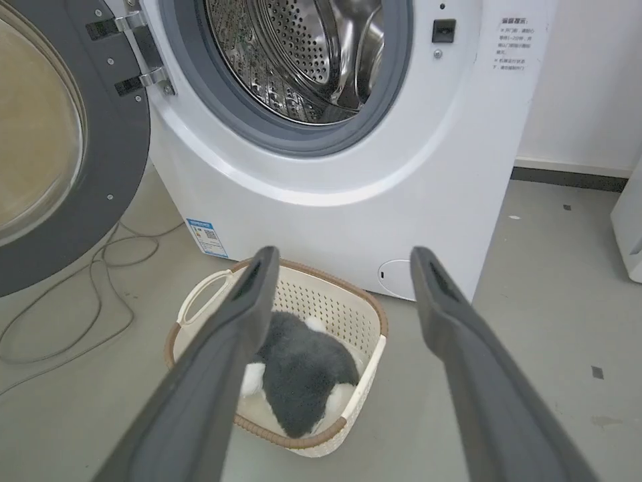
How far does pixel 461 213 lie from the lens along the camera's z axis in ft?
1.471

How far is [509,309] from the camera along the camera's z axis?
0.620m

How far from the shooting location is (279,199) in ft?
1.874

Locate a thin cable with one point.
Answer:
[79, 315]

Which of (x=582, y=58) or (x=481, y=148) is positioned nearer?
(x=481, y=148)

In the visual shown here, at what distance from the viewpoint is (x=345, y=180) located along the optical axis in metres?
0.506

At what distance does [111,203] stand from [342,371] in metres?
0.426

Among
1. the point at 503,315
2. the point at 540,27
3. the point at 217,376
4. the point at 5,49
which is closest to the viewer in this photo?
the point at 217,376

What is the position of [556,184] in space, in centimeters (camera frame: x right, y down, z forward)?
(64.8, -15.7, 86.5)

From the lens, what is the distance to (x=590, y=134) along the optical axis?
29.42 inches

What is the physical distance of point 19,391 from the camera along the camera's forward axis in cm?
64.3

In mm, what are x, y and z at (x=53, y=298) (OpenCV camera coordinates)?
(-655, 140, 824)

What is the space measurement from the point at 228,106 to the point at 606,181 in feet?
3.061

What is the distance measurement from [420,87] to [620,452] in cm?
57.7

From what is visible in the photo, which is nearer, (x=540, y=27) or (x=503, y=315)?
(x=540, y=27)

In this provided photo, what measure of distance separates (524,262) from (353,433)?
0.505m

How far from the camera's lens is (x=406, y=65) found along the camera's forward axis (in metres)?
0.367

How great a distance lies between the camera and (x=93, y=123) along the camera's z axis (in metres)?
0.447
